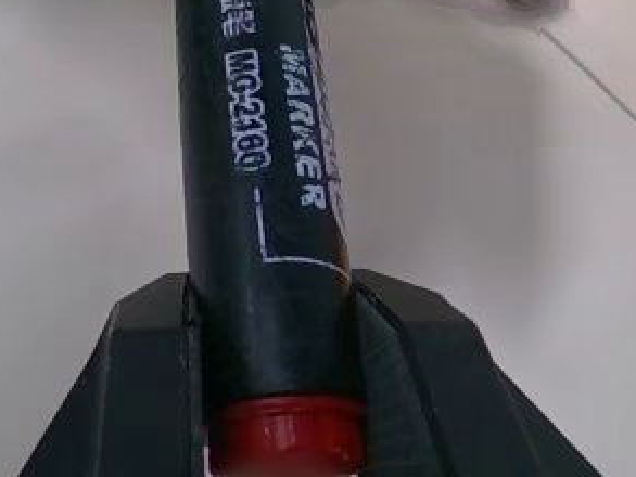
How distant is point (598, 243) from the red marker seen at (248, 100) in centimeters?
16.9 centimeters
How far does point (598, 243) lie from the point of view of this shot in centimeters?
24.6 centimeters
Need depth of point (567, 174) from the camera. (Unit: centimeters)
26.0 centimeters
